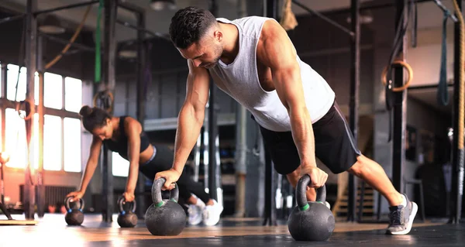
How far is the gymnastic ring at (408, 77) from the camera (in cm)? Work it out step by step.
Edge pixels: (381, 76), (413, 76)
True span ≈ 22.9 cm
Span in the image = 413 − 381 = 32 px
Focal length ≈ 590 px
Depth = focal length × true span / span in the image = 590 × 22.9 / 32 = 422.2 cm
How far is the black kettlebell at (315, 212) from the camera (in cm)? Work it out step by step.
Edge pixels: (307, 174), (307, 241)
True span ≈ 21.5 cm
Span in the image = 241 − 174 = 67 px
Depth = focal length × true span / span in the image = 590 × 21.5 / 67 = 189.3 cm
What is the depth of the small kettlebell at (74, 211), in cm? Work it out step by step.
Edge pixels: (71, 196), (71, 225)
True span ≈ 20.3 cm
Span in the image = 225 − 196 = 29 px
Depth = focal length × true span / span in the image = 590 × 20.3 / 29 = 413.0 cm
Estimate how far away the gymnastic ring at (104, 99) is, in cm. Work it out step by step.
Edge pixels: (106, 89), (106, 111)
True span ≈ 17.3 cm
Span in the image = 111 − 89 = 22 px
Depth = focal length × true span / span in the image = 590 × 17.3 / 22 = 464.0 cm
